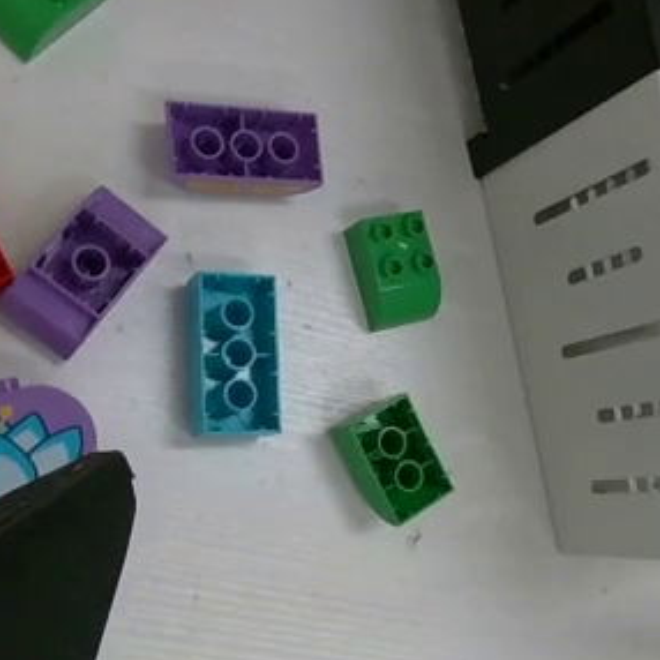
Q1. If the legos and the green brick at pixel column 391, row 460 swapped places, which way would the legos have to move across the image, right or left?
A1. right

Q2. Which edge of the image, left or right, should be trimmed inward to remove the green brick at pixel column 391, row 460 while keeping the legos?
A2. right

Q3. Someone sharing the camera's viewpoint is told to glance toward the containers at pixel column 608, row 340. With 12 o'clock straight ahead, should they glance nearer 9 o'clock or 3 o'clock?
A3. 3 o'clock

